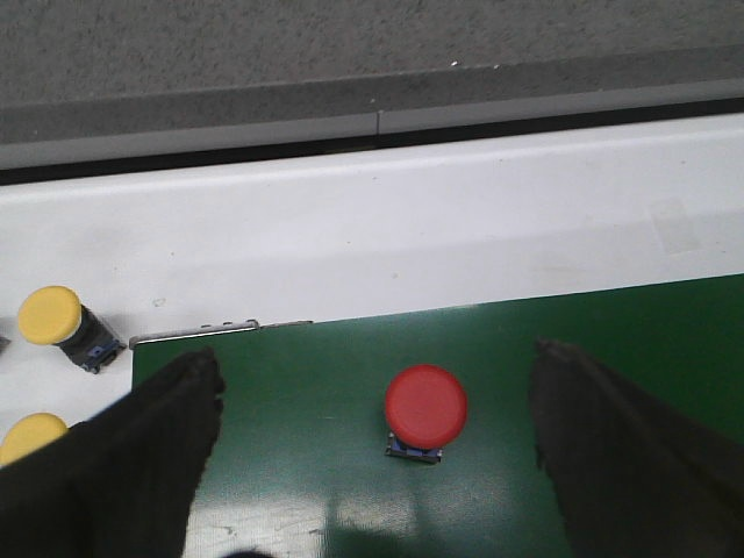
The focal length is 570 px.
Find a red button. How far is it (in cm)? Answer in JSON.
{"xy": [424, 398], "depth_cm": 28.2}
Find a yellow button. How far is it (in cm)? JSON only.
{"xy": [50, 313], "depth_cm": 34.8}
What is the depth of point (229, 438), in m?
0.328
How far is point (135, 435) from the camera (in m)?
0.080
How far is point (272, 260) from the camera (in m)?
0.443
